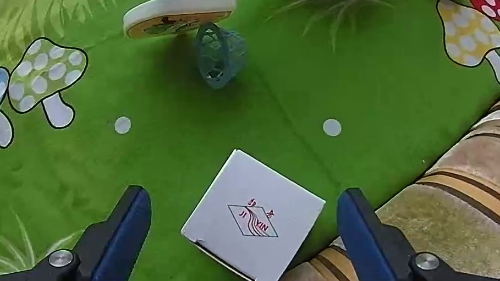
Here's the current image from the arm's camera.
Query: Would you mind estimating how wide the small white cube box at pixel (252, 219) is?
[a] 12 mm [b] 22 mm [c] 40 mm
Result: c
